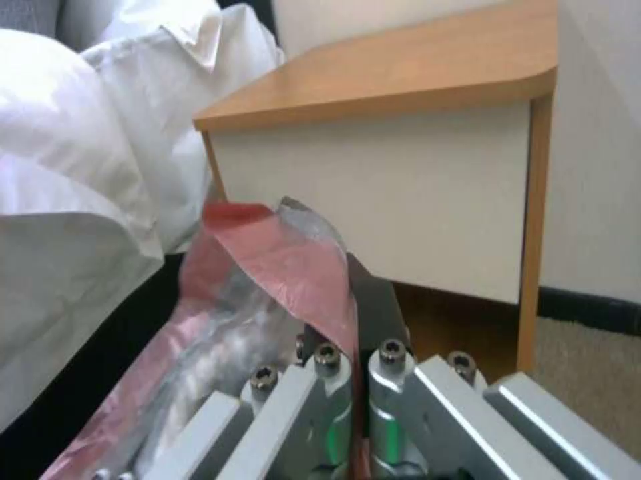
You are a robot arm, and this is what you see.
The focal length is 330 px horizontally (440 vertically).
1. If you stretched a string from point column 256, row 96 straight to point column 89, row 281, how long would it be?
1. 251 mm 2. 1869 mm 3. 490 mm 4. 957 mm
1
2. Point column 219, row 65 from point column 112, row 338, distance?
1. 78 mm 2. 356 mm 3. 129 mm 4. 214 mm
2
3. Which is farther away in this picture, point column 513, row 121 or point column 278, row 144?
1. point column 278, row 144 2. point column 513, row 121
1
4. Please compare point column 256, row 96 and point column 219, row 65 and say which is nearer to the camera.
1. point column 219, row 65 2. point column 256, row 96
2
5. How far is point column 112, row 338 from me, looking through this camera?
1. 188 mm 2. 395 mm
2
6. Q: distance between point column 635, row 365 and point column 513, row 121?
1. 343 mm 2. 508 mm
2
